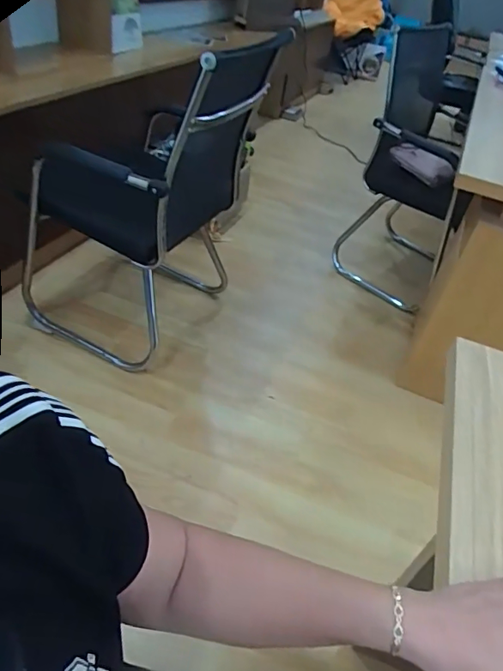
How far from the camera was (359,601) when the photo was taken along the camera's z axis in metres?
0.375

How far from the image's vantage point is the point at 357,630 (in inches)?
14.37

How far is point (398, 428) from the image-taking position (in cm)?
152.4

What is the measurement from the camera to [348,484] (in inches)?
52.69

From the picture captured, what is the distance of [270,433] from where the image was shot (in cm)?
141.2

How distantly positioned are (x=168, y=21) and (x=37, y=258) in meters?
1.240

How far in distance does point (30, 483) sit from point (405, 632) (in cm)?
28.7

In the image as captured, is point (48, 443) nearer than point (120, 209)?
Yes

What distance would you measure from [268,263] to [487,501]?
1.742 metres

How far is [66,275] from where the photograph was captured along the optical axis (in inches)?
73.79

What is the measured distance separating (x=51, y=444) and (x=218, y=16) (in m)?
2.644

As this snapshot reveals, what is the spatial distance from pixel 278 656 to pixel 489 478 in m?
0.744

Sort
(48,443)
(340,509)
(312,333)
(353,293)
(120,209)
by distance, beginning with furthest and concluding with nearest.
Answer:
(353,293) > (312,333) > (340,509) > (120,209) > (48,443)

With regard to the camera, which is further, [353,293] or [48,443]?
[353,293]

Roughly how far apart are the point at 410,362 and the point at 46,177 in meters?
1.250

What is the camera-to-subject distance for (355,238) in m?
2.226

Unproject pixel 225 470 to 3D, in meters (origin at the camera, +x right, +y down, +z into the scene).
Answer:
(-0.071, 0.367, 1.329)

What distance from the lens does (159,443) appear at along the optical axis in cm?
135.3

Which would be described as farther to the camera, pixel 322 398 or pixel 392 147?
pixel 392 147

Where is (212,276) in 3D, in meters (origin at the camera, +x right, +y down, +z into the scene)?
(-0.150, -0.225, 1.875)

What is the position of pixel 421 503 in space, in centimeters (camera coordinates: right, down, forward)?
(45.7, 45.0, 131.5)

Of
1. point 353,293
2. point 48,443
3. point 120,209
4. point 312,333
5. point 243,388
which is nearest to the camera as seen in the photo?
point 48,443

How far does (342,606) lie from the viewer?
14.75 inches
